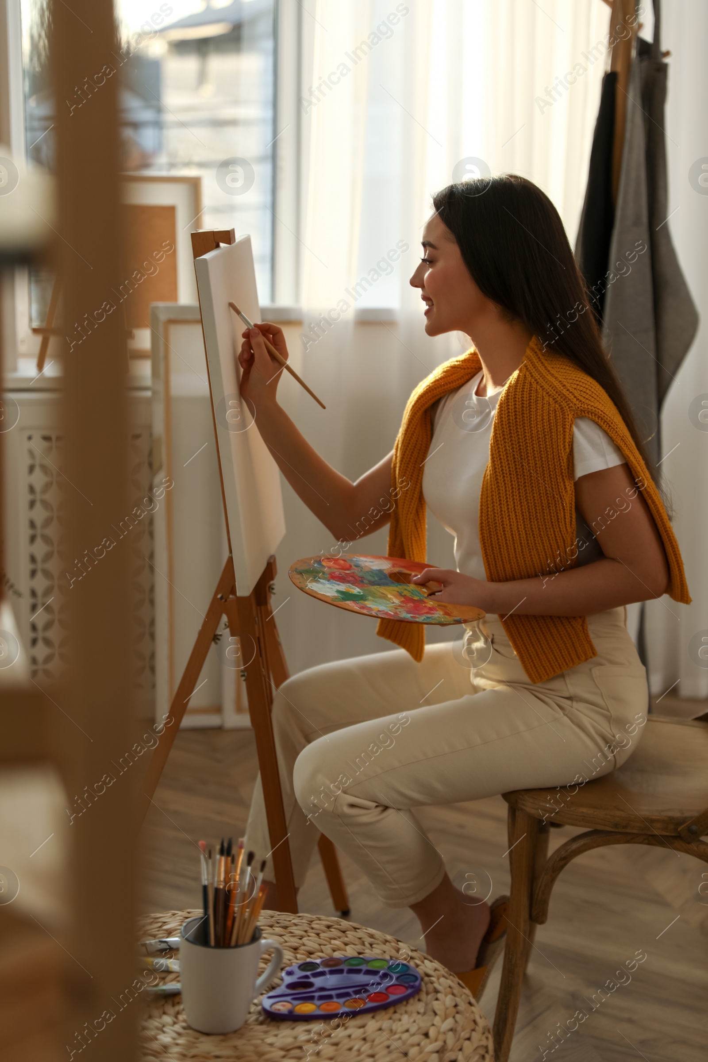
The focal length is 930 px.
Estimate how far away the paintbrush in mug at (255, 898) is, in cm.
85.2
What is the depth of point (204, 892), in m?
0.858
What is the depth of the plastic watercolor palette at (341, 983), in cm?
89.9
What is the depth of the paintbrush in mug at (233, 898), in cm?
84.8
